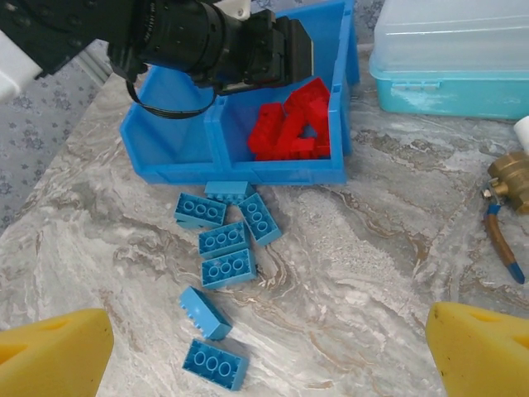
Say left or right: where is the light blue lego @ [208, 318] relative to the gripper in the picture? left
As the image shows it, is the brass fitting left or right of the light blue brick @ [230, 269]? right
Tell me whether the brass fitting needs to go down or up in the image to reach the light blue brick @ [230, 269]. down
With a forward move of 30 centimetres, do the fingertips end up beyond where they'd be level with the brass fitting? True or false? true
To bring the brass fitting over to the light blue lego @ [208, 318], does the robot need to move it down or up in the image? down
